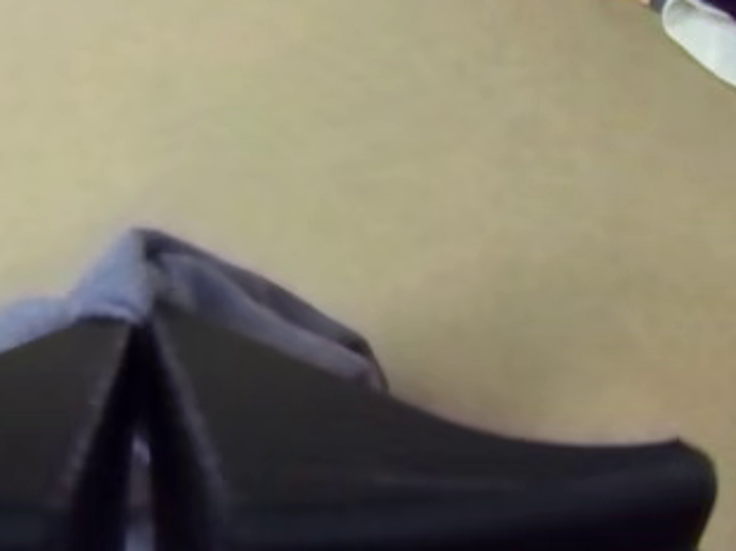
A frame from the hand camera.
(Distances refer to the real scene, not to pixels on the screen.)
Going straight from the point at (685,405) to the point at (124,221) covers 19cm.
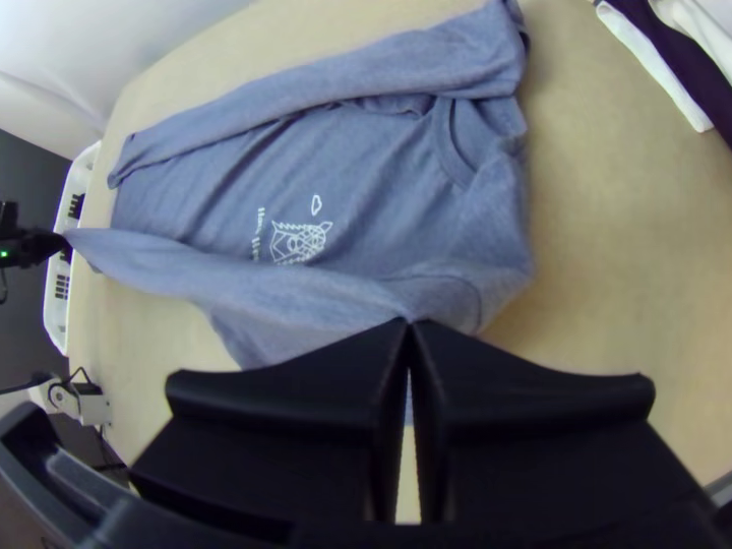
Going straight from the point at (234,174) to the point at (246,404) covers 34cm.
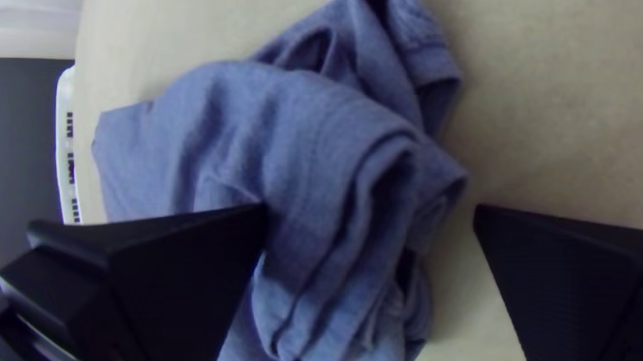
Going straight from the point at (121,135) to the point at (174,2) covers 12cm.
